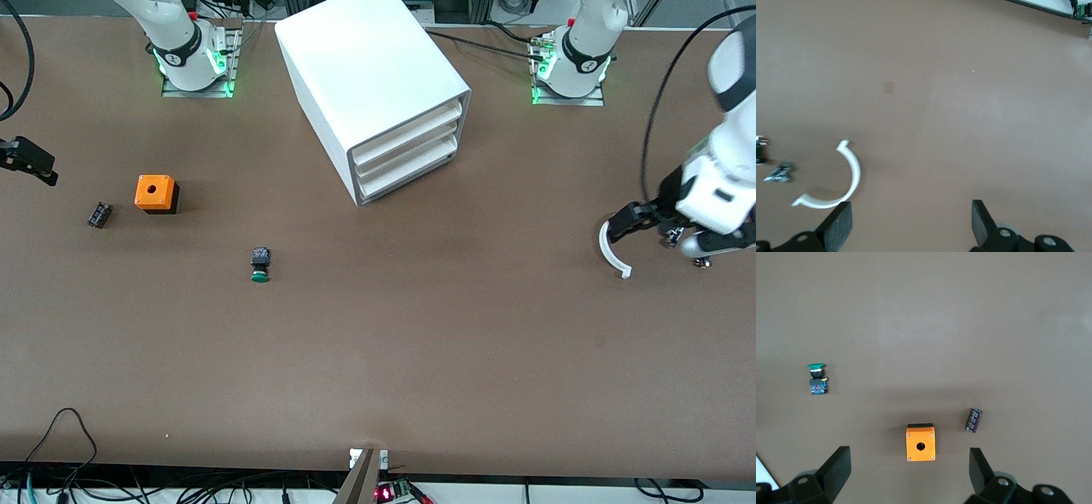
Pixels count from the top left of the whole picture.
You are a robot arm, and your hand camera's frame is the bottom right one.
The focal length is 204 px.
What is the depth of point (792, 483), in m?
0.104
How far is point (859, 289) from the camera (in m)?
0.517
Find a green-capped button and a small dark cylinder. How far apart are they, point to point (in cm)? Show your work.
Green-capped button: pixel (817, 378), depth ≈ 52.1 cm
Small dark cylinder: pixel (974, 419), depth ≈ 54.8 cm
Difference across the image ≈ 42.6 cm
Depth difference = 54.8 - 52.1 = 2.7 cm
Distance = sqrt(difference across the image^2 + depth difference^2) = sqrt(42.6^2 + 2.7^2) = 42.7 cm
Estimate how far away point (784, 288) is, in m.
0.513
